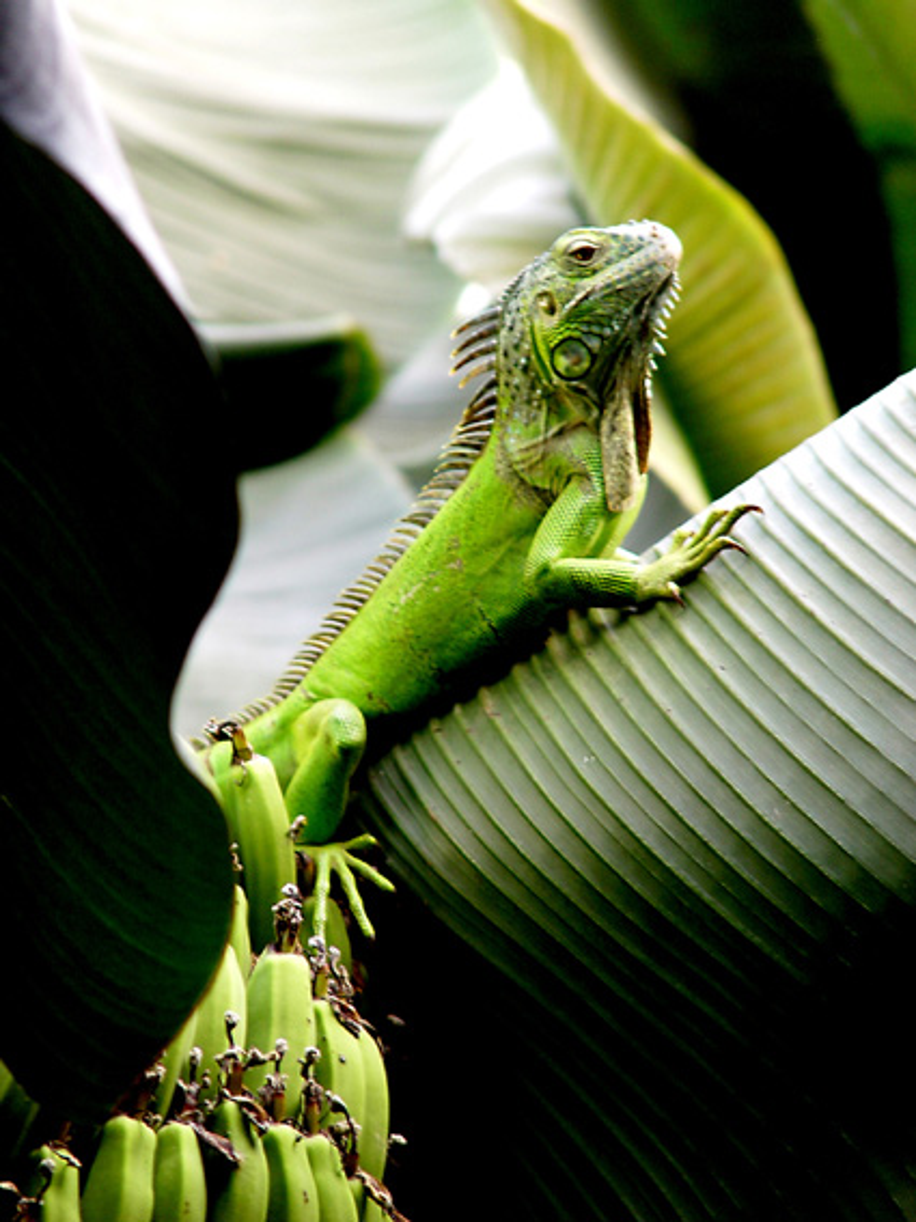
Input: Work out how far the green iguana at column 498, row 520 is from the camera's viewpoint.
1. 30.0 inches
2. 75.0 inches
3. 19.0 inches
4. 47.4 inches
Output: 4.
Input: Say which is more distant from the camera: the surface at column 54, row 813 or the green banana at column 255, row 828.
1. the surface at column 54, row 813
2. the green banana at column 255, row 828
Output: 2.
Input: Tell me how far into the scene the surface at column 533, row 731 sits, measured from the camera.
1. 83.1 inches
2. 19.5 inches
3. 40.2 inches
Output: 3.
